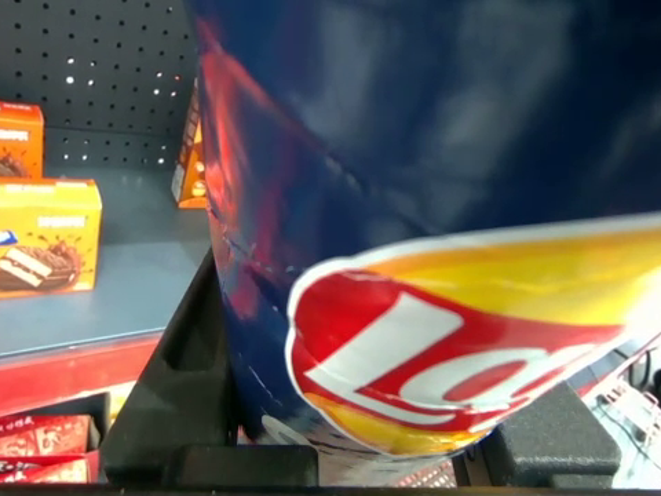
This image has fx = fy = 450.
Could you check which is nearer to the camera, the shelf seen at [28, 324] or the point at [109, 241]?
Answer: Pretty sure it's the shelf seen at [28, 324].
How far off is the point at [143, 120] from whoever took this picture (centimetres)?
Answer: Depth: 53.9 centimetres.
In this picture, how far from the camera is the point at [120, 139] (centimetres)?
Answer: Its depth is about 53.8 centimetres.
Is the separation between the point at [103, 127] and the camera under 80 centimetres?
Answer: Yep
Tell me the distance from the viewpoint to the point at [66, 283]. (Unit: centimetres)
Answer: It's roughly 37.8 centimetres from the lens.
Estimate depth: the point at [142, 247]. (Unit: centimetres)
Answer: About 46.6 centimetres from the camera.
